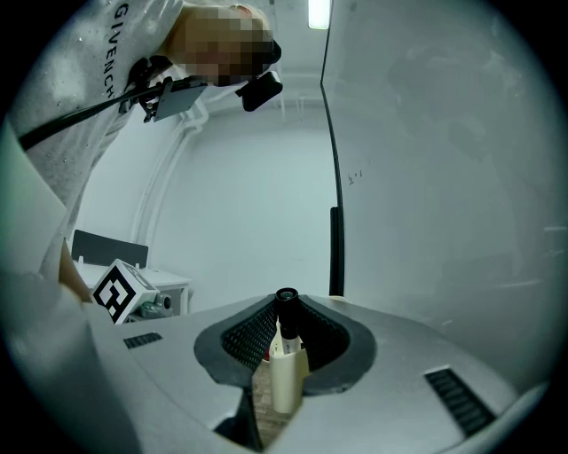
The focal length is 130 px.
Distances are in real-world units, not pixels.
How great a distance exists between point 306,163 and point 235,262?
1.44 meters

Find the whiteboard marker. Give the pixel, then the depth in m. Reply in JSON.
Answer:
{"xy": [287, 315], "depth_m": 0.095}

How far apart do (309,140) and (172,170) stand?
1.98 metres

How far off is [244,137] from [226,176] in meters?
0.75

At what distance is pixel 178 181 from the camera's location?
1.71m

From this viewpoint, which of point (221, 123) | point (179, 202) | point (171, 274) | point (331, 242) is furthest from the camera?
point (221, 123)

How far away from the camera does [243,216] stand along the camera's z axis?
1464 mm

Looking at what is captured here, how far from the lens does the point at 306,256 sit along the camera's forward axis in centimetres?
130.6

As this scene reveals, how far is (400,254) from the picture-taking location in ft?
0.30

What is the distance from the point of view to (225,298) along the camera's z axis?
124.9 cm

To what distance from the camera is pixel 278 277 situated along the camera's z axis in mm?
1275

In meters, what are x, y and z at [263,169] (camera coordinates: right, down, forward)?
(-0.277, -0.716, 1.609)

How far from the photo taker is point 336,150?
0.27m

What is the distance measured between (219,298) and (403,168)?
1.63 m

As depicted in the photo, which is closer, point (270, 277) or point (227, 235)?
point (270, 277)

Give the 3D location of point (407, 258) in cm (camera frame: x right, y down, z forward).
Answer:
(9.8, 2.6, 8.4)

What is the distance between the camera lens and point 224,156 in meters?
1.74

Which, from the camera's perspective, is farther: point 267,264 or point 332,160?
point 332,160
